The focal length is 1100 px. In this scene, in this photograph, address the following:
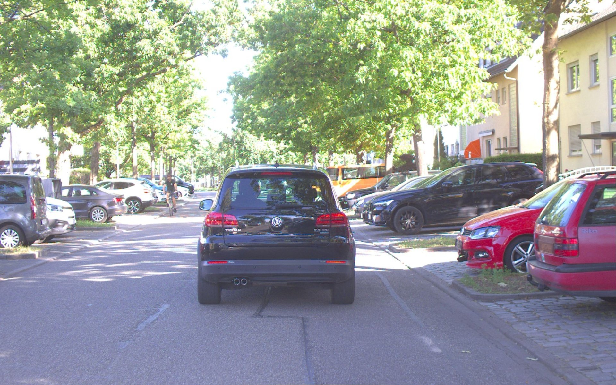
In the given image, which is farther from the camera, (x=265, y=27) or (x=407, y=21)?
(x=265, y=27)

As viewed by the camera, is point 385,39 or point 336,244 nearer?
point 336,244

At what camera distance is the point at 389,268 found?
19.0 metres

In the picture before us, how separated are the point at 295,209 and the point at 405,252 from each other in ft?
34.4

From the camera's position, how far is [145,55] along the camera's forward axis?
4436 cm

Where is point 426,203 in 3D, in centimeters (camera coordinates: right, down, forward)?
(297, 37, 2710)

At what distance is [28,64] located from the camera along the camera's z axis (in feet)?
85.9

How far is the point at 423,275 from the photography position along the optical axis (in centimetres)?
1791

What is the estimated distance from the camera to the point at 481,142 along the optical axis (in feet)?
222

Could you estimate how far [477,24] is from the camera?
1647 inches

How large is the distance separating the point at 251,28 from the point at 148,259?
96.2 feet

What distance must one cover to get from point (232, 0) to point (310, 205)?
30.1 meters

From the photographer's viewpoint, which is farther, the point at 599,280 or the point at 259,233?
the point at 259,233

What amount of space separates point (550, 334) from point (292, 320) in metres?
2.86

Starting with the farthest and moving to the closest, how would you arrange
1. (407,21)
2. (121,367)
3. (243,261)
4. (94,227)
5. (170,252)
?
1. (407,21)
2. (94,227)
3. (170,252)
4. (243,261)
5. (121,367)

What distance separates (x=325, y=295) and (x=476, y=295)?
2.43m

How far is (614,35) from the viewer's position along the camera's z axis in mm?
44280

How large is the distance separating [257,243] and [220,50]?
3262 centimetres

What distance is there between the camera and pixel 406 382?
852 centimetres

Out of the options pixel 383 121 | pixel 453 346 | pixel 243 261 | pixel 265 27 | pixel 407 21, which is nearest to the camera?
pixel 453 346

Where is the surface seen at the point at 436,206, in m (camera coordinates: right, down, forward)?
(3.23, 0.45, 27.16)

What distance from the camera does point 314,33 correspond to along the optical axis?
40.9 metres

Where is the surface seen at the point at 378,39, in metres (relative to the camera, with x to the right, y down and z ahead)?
(2.52, -5.13, 38.14)
